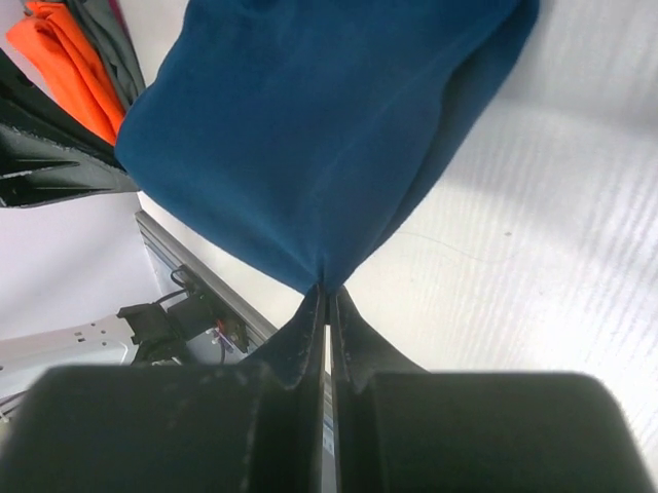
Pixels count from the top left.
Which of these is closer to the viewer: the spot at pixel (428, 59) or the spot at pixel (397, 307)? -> the spot at pixel (428, 59)
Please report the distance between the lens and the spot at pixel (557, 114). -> 16.6cm
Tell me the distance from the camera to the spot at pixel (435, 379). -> 3.3cm
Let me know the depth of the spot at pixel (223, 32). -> 24.1cm
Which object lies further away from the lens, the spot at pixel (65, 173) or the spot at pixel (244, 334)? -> the spot at pixel (244, 334)
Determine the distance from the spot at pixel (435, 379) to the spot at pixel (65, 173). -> 28.3cm
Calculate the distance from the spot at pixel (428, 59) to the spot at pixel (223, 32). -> 13.3cm
